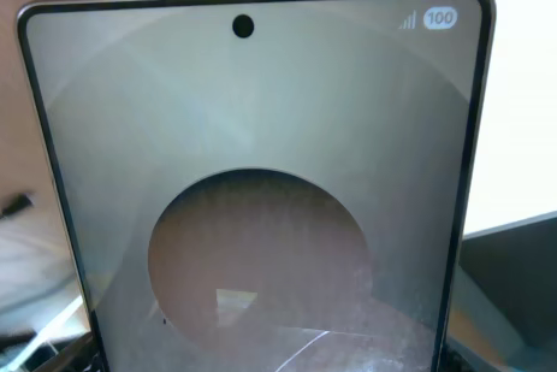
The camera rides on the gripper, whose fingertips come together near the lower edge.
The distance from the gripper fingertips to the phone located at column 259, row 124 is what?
Distance from the claw tips to the phone is estimated at 56 mm.

